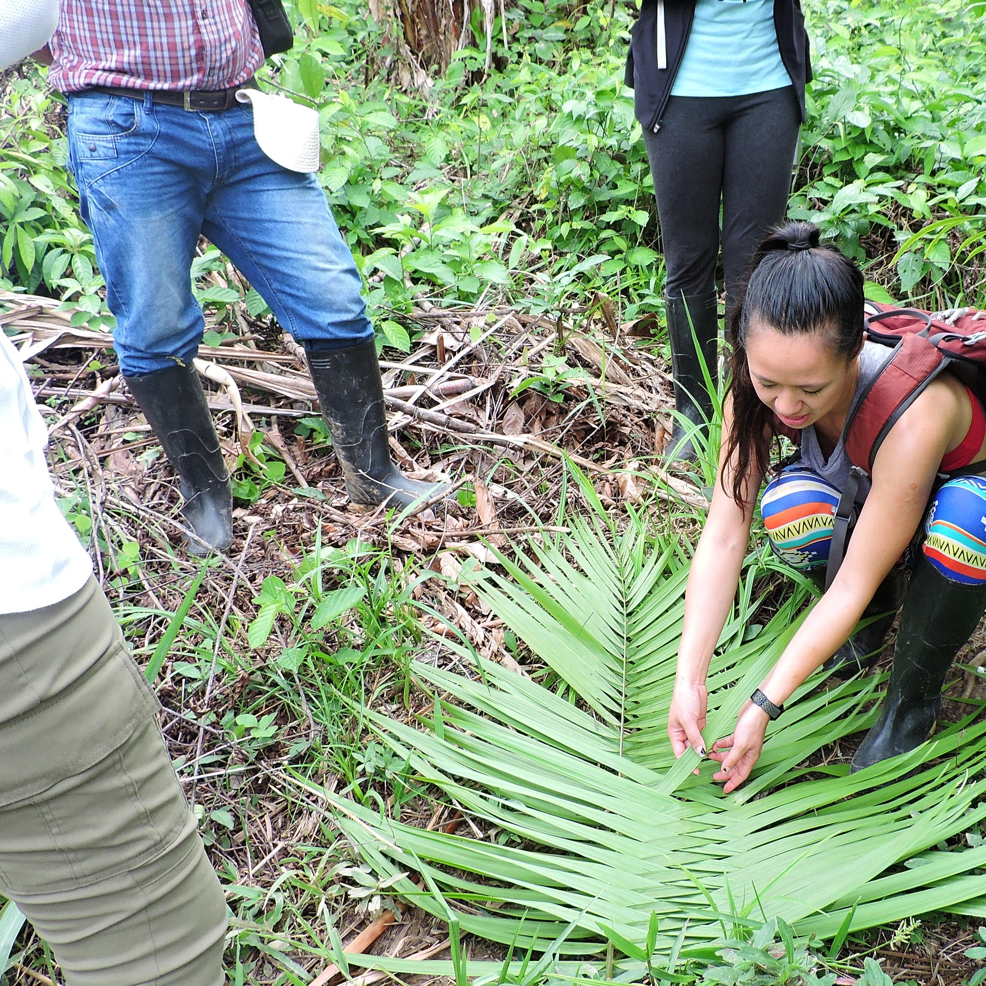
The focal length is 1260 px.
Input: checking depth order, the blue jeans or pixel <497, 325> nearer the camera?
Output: blue jeans
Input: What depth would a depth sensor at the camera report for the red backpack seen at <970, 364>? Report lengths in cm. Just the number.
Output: 200
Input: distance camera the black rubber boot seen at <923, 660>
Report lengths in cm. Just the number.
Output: 210
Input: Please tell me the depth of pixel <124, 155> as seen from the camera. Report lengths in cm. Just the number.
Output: 234
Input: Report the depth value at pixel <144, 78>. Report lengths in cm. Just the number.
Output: 232
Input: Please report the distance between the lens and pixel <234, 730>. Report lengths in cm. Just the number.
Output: 232
